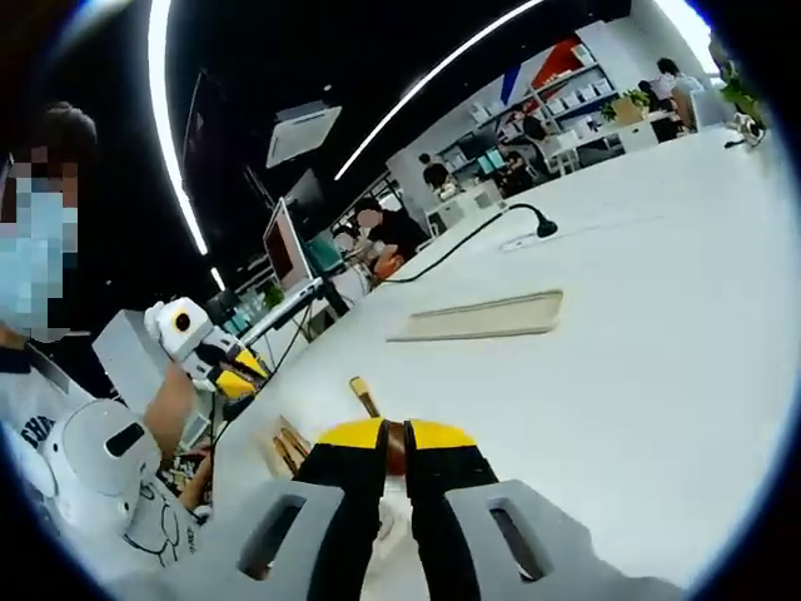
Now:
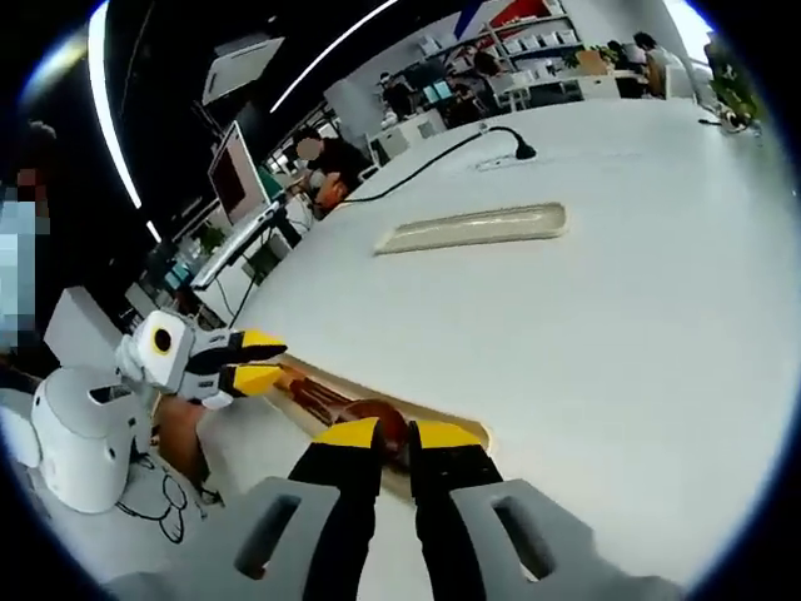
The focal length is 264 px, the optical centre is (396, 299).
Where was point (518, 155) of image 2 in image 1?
[540, 233]
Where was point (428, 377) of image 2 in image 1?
hidden
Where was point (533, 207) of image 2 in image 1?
[535, 295]
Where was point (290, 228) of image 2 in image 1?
[340, 300]
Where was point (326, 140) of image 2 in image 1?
[384, 212]
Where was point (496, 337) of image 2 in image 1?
hidden
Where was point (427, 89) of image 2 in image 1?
[481, 159]
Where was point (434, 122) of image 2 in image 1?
[490, 192]
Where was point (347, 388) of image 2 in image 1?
hidden
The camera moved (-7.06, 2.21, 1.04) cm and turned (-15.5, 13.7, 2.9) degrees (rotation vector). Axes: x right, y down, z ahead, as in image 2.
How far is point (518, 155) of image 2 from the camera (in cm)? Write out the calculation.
In image 1: (540, 233)
Lens distortion: too large to triangulate
Estimated depth ≈ 35.8 cm
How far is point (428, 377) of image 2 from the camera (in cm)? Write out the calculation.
In image 1: hidden, so can't triangulate
Estimated depth ≈ 17.4 cm
